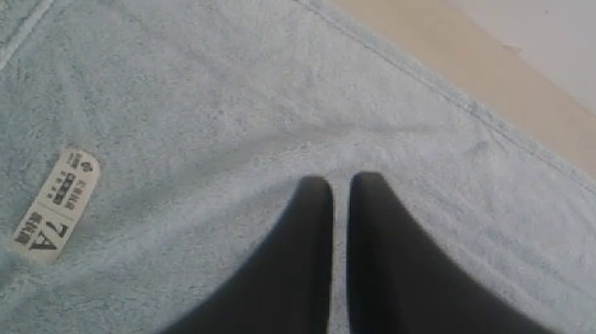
| distance the towel at (230, 97) to the white label at (56, 217) | 13.8 centimetres |
| gripper opening for the white label | 2.1 centimetres |
| the white label/the towel closer to camera | the white label |
